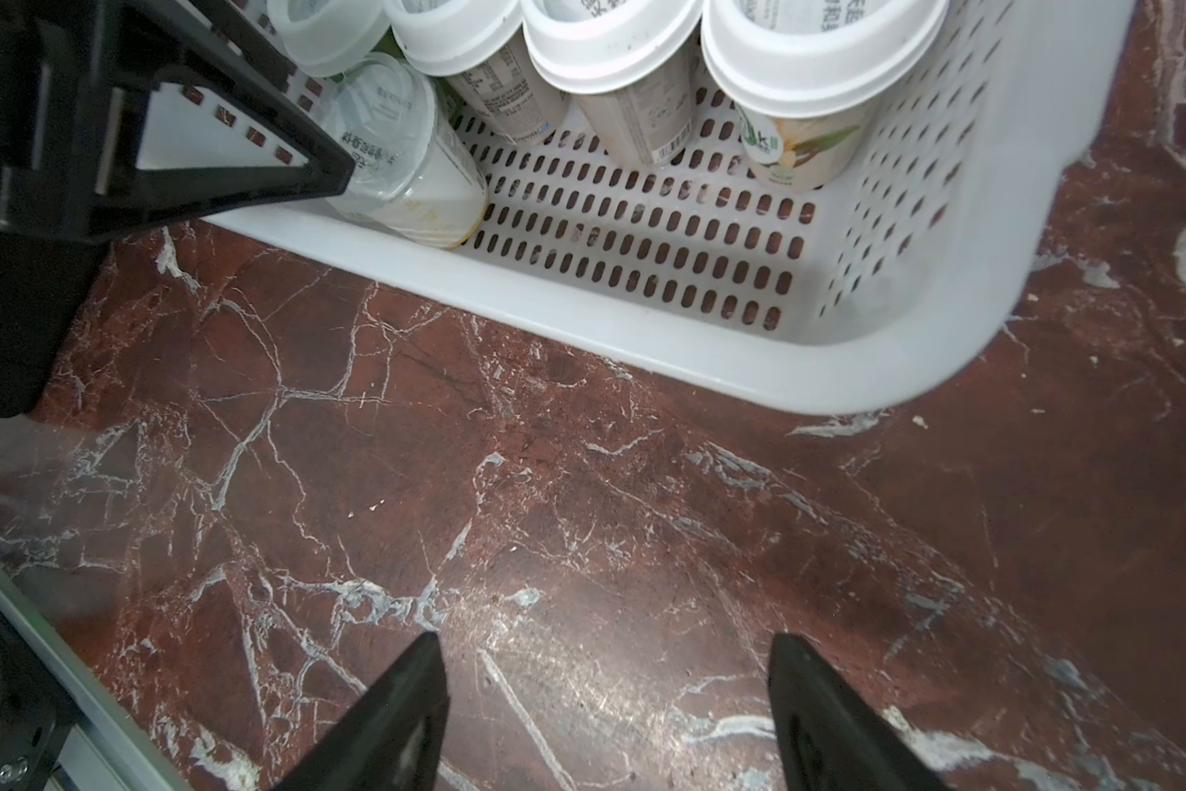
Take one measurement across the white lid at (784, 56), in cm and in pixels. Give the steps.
Real size ≈ 6.4 cm
Opposite edges: (704, 56), (920, 56)
Apparent size = 920 - 704 = 216 px
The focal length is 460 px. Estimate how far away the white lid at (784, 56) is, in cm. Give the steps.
Depth = focal length · real size / apparent size = 460 · 6.4 / 216 = 13.6 cm
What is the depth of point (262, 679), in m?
0.252
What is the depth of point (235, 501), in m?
0.285
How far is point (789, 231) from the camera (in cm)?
20.4
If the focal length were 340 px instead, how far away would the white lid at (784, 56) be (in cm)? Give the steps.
Depth = focal length · real size / apparent size = 340 · 6.4 / 216 = 10.1 cm
